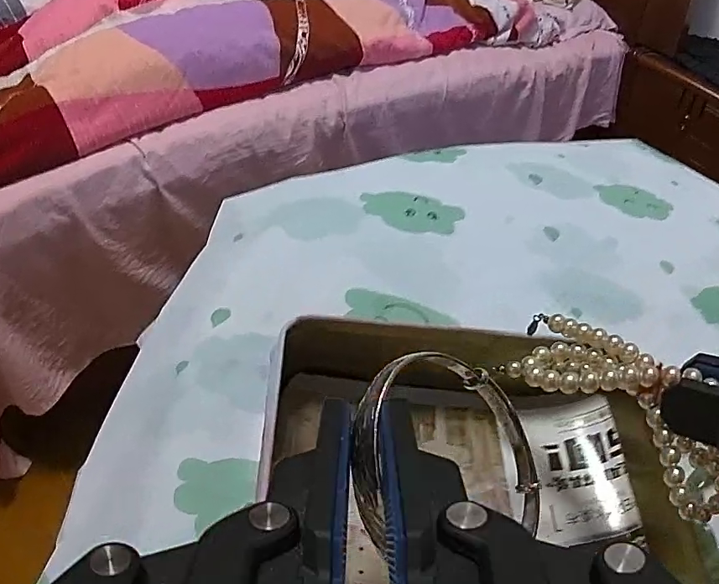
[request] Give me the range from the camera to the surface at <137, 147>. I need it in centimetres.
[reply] 67.2
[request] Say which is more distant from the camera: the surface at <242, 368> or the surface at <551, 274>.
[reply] surface at <551, 274>
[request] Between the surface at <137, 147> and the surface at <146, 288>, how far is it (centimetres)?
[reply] 21.5
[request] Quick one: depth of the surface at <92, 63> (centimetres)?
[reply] 64.6
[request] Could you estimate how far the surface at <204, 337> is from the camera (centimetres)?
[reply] 24.6
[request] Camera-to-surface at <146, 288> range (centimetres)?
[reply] 74.7
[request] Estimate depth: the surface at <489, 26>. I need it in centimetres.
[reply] 113.3
